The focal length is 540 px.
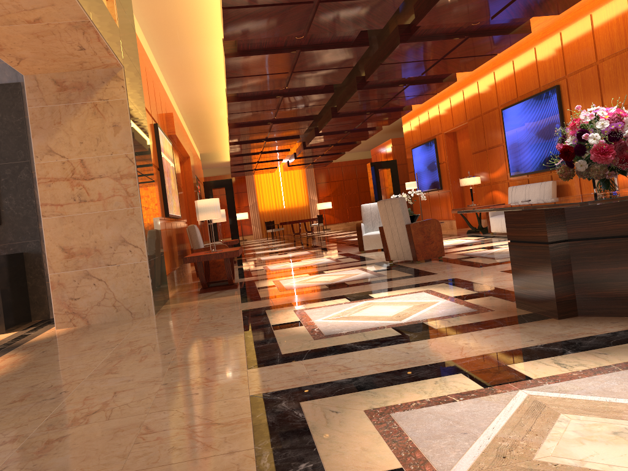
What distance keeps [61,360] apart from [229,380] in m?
1.86

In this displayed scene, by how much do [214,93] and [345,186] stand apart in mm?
18197

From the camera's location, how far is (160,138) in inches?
340

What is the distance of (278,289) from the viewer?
676 centimetres

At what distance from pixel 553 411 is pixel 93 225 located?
199 inches

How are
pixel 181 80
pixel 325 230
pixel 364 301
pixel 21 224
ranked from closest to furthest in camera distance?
1. pixel 364 301
2. pixel 21 224
3. pixel 181 80
4. pixel 325 230

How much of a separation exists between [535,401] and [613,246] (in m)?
1.58

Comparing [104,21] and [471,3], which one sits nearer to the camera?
[104,21]

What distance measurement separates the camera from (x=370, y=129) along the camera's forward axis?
17.1m

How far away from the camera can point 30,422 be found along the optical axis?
2.74m

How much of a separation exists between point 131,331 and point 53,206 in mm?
1762

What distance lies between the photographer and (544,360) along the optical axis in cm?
268

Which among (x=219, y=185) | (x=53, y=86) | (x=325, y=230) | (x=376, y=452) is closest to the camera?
(x=376, y=452)

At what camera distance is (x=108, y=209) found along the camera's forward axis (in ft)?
19.3

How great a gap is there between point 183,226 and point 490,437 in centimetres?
975

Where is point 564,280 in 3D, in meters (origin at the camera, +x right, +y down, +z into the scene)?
(1.60, 0.43, 3.47)

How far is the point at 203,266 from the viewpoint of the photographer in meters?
8.45

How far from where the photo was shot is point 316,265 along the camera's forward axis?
934 cm

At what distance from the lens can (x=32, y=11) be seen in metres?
4.29

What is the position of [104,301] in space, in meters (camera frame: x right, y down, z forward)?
(-2.26, 0.95, 5.87)

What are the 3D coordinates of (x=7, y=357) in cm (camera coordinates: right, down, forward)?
(-259, 121, 458)

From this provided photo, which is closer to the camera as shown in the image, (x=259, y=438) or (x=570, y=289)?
(x=259, y=438)

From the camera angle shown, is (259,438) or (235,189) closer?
(259,438)
